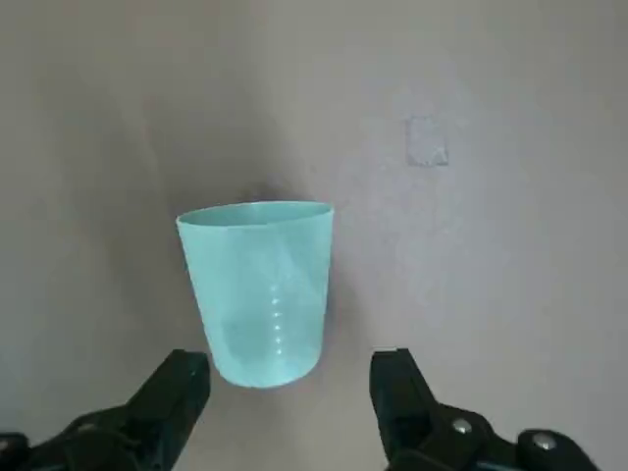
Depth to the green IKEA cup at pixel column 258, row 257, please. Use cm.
15.4

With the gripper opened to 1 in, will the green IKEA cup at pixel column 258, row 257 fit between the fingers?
Nope.

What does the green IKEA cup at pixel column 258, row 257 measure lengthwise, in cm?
9.2

